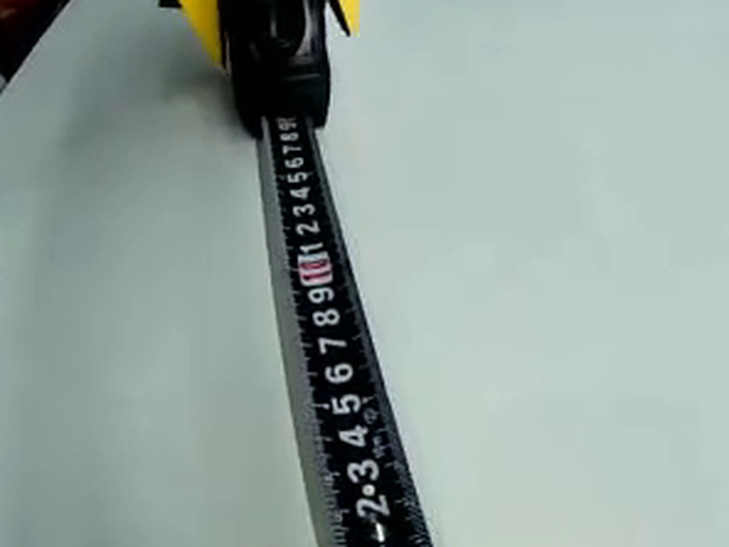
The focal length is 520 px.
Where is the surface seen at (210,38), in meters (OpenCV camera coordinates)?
(-0.075, -0.116, 0.230)

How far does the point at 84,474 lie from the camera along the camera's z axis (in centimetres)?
13.9

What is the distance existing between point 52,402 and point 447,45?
28.5cm

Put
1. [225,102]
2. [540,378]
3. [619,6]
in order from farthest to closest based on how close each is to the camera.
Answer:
[619,6], [225,102], [540,378]

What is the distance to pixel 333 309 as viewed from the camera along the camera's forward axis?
0.537 feet

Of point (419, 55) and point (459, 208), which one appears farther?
point (419, 55)

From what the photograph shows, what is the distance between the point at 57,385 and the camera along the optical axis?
0.519 ft

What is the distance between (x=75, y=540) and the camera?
0.125 meters

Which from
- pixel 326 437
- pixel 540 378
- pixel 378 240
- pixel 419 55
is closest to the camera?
pixel 326 437

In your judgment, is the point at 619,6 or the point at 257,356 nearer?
the point at 257,356

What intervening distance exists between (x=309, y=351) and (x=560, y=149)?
0.160 metres

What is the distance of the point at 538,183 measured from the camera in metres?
0.218

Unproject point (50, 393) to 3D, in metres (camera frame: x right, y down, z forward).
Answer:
(-0.111, 0.039, 0.156)

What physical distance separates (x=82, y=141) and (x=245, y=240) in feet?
0.438

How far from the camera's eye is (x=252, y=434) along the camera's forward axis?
148 mm

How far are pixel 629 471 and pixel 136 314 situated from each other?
0.175 m

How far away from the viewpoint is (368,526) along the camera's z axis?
115 millimetres

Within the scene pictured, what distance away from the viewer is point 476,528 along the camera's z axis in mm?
130

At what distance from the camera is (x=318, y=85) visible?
22.2 cm

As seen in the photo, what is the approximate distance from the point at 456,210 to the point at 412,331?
0.061 meters

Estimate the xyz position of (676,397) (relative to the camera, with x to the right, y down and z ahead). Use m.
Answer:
(0.107, 0.040, 0.152)

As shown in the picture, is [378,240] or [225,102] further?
[225,102]

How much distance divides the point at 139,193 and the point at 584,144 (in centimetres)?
21.2
